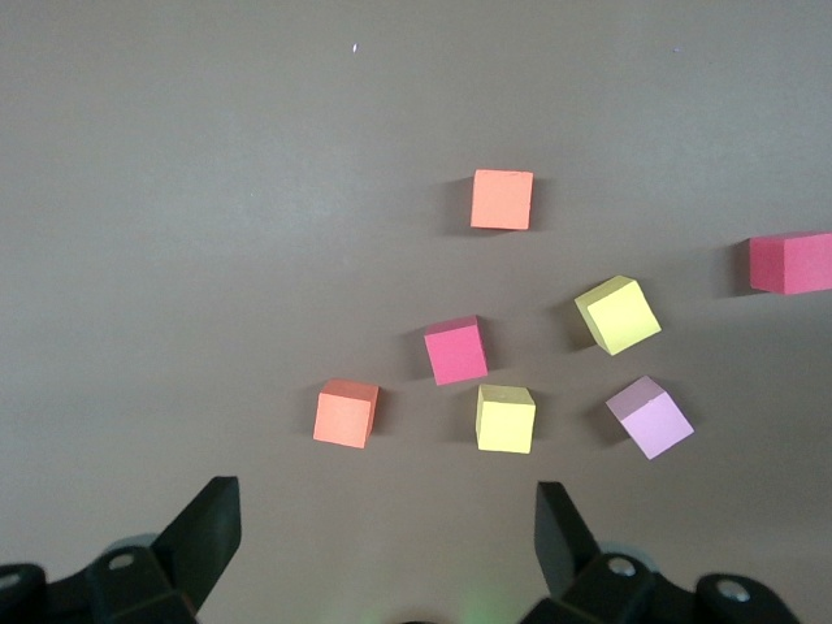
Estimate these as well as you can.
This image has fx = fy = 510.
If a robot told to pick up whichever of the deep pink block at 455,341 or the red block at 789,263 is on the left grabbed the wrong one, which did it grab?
The red block.
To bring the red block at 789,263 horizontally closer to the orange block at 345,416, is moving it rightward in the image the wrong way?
Yes.
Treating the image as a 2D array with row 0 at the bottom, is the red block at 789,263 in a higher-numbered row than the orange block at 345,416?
Yes.
